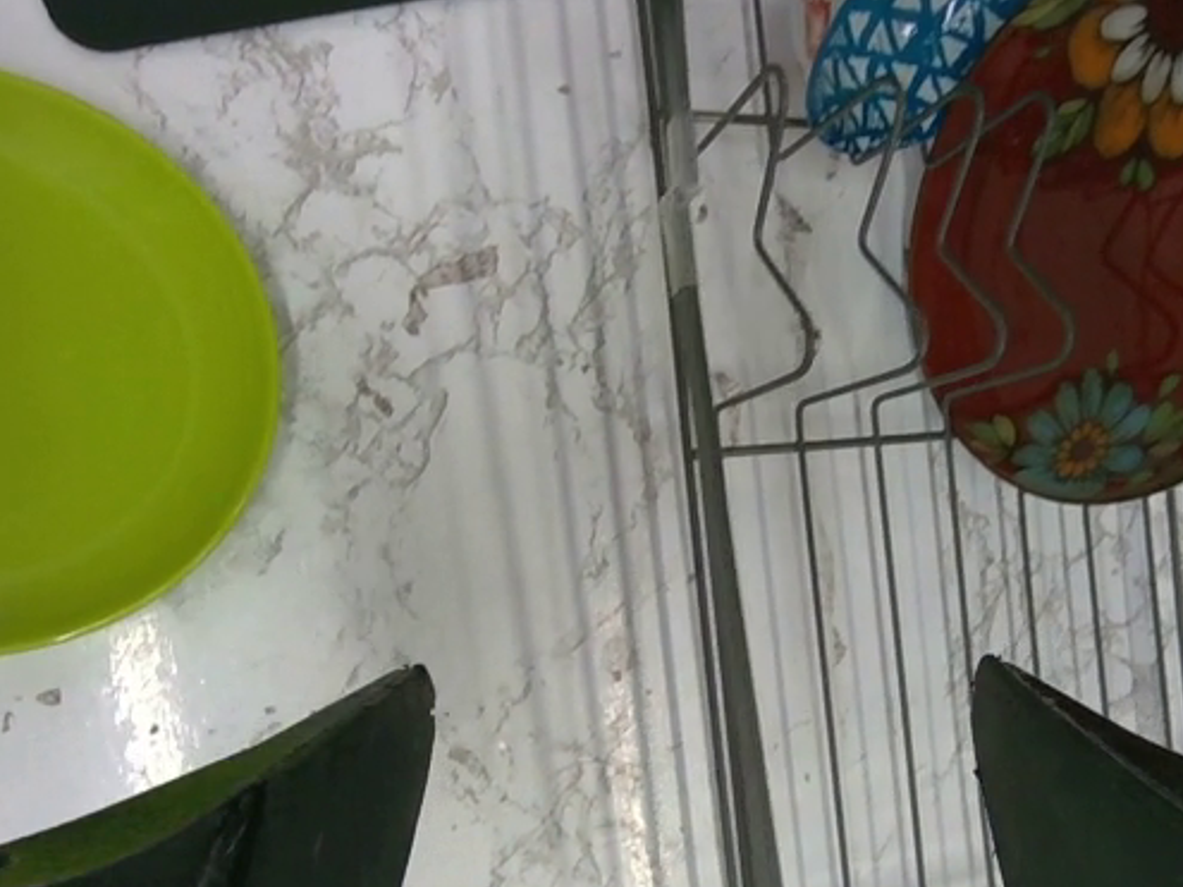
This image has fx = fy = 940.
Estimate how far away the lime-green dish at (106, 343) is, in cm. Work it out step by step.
Physical size ≈ 13.4 cm
Edge pixels: (106, 115), (106, 622)
Size in the image = 622 - 115 = 507 px
Depth = focal length · physical size / size in the image = 940 · 13.4 / 507 = 24.8 cm
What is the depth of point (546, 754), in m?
0.307
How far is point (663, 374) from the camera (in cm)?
32.0
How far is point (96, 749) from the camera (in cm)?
26.1
